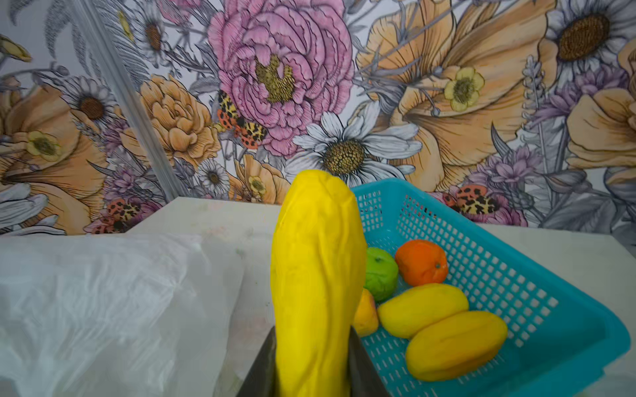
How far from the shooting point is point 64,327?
0.15 m

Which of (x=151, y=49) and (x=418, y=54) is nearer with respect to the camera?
(x=418, y=54)

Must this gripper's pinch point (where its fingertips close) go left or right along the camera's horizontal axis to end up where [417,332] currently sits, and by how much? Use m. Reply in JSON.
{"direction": "right", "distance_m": 0.137}

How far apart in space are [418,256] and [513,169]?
278 mm

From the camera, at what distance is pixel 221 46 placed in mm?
510

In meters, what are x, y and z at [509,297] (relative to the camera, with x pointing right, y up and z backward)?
(0.247, -0.101, -0.276)

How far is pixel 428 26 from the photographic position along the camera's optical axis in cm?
36.9

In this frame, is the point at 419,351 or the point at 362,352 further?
the point at 419,351

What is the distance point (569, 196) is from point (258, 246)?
2.058 ft

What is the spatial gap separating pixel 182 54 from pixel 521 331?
81.2cm

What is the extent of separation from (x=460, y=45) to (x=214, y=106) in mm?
556

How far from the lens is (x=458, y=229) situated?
33.8 cm

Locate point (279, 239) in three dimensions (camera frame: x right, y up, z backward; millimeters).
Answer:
(-12, -10, -82)

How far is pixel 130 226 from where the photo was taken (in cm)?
70.6

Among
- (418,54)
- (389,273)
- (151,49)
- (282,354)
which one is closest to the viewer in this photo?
(282,354)

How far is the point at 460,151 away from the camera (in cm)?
44.4

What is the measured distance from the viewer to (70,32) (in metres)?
0.55

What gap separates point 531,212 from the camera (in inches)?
18.00

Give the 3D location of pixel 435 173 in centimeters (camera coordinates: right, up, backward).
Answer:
(26.9, 7.5, -48.3)

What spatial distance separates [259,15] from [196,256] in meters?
0.46

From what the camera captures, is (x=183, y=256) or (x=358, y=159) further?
(x=358, y=159)

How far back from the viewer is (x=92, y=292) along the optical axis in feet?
0.58

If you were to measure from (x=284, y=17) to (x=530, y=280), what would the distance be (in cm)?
55.7

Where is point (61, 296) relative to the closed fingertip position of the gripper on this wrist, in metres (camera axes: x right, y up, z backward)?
(-0.186, -0.009, -0.071)

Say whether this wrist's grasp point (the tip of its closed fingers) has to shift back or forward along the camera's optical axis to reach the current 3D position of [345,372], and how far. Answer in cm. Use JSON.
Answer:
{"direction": "back", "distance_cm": 2.7}

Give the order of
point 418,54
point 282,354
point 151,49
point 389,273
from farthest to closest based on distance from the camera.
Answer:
point 151,49 → point 418,54 → point 389,273 → point 282,354

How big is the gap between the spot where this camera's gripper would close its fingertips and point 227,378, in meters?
0.29
